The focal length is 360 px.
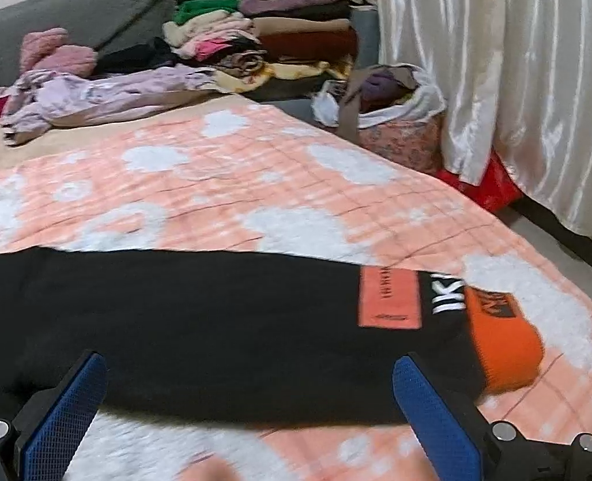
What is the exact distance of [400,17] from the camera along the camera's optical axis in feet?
4.78

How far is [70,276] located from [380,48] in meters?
1.83

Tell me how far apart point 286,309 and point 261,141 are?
357 millimetres

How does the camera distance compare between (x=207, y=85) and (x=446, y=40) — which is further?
(x=446, y=40)

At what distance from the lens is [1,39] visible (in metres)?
1.18

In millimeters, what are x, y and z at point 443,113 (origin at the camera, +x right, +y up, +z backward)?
(622, 523, -1315)

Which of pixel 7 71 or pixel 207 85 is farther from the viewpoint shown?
pixel 7 71

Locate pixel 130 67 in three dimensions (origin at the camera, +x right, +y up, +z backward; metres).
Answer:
(-0.806, 0.893, -1.498)

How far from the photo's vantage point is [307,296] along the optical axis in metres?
0.23

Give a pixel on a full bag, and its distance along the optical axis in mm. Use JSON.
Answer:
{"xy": [392, 120], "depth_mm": 1311}

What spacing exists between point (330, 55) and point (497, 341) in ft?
5.71

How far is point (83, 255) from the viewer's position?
266mm

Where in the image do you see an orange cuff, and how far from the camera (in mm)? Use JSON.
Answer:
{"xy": [505, 346], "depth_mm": 185}

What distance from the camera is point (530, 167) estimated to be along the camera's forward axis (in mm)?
1221

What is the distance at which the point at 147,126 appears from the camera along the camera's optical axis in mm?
624

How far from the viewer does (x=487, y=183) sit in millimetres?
1245

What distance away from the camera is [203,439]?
153mm

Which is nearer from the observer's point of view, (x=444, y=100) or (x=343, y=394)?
(x=343, y=394)

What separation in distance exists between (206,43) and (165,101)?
0.88m
